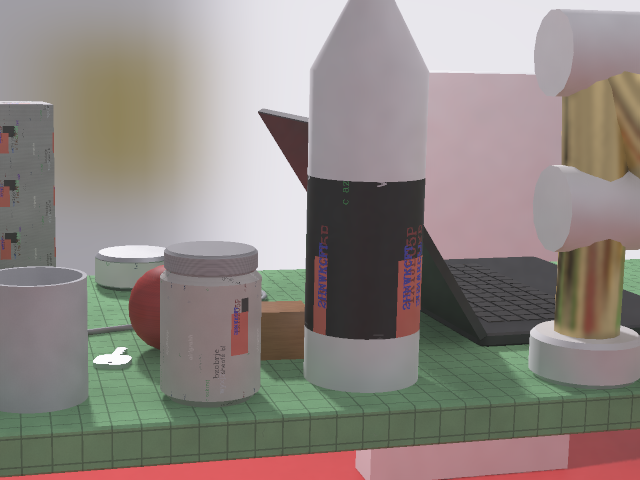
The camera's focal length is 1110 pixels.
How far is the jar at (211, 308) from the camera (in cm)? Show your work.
True size ≈ 11.8 cm
Edges: (211, 241), (211, 407)
Size in the image = 407 − 241 = 166 px
Distance = focal length × true size ÷ size in the image = 1110 × 11.8 ÷ 166 = 78.9 cm
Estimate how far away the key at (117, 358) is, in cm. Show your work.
True size ≈ 2.8 cm
Edges: (95, 358), (131, 358)
Size in the image = 131 − 95 = 36 px
Distance = focal length × true size ÷ size in the image = 1110 × 2.8 ÷ 36 = 86.3 cm
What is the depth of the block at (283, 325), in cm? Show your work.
True size ≈ 4.9 cm
Edges: (283, 301), (283, 359)
Size in the image = 359 − 301 = 58 px
Distance = focal length × true size ÷ size in the image = 1110 × 4.9 ÷ 58 = 93.8 cm
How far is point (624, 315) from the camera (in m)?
1.024
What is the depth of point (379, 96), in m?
0.775
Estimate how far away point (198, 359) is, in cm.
75.6
